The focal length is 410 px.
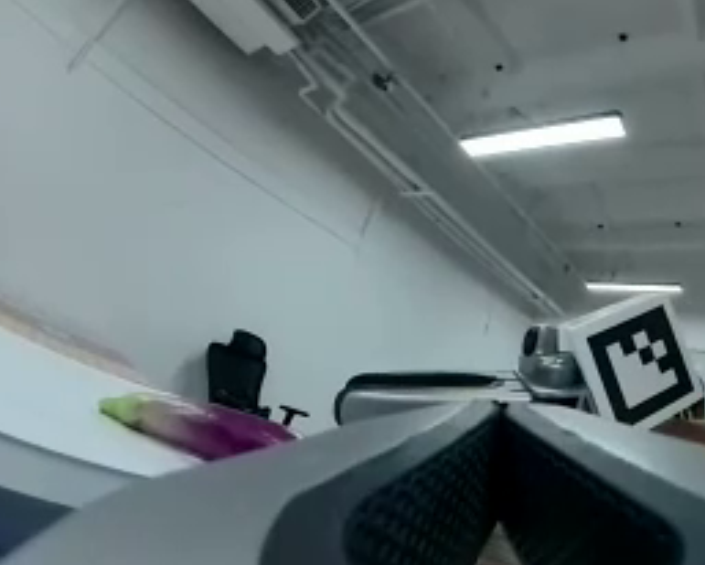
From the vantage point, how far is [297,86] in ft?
11.058

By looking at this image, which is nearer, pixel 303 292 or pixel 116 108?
pixel 116 108

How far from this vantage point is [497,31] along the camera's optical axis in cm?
262.2

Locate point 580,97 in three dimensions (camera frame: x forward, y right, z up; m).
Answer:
(2.843, 1.825, 1.541)

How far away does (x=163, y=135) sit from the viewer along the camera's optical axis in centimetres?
280.0

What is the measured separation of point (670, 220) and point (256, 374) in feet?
15.567

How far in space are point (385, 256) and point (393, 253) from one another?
0.114m

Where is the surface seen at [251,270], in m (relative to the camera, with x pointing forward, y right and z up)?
(3.313, -0.773, 0.085)

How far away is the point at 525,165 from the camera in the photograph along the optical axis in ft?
13.598

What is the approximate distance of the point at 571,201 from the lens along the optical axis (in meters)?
4.488

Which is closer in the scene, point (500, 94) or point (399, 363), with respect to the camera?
point (500, 94)

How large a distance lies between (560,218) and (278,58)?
4.002m

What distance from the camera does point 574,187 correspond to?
418.6cm

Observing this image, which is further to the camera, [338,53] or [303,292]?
[303,292]

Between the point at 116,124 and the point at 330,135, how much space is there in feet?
5.685

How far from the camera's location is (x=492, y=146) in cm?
272.9

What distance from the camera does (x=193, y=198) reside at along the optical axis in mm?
2992

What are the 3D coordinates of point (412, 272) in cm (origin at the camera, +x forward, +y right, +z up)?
(437.0, 61.7, 9.4)

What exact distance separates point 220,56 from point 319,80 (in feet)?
2.650

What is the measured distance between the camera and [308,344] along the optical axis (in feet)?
11.982

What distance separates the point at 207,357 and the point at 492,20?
10.114ft
